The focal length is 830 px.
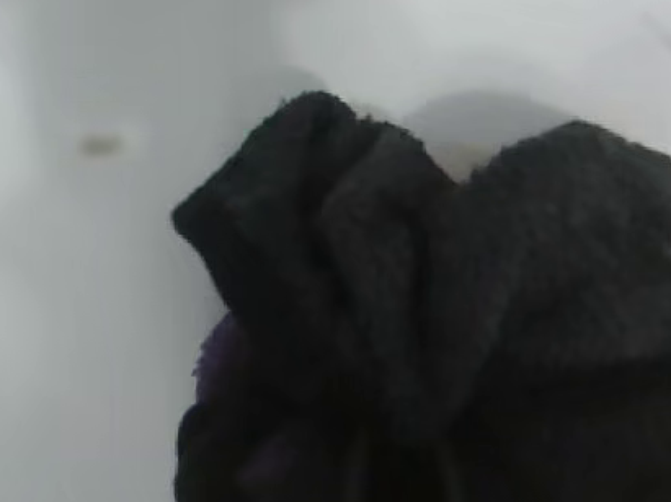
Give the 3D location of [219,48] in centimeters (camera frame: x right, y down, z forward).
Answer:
(-2.3, -4.0, 16.6)

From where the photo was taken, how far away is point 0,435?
0.176m

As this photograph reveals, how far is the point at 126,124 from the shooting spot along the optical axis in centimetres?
17.1

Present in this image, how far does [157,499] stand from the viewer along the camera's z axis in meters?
0.168

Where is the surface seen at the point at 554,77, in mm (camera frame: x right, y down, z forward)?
(39, -31, 147)

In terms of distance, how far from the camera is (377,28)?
0.510 feet

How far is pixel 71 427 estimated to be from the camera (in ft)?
0.568

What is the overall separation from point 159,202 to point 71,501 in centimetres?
6.2

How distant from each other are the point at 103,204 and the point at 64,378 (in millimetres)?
36

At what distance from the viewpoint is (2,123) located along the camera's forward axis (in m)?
0.177

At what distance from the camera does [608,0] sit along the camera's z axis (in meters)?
0.143

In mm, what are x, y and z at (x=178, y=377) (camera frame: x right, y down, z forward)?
(-31, 25, 168)

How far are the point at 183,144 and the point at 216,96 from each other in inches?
0.46

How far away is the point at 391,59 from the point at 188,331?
0.066m

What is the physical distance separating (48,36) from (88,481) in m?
0.090

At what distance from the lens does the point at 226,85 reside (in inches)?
6.52

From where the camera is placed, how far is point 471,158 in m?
0.152

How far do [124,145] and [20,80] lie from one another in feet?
0.087
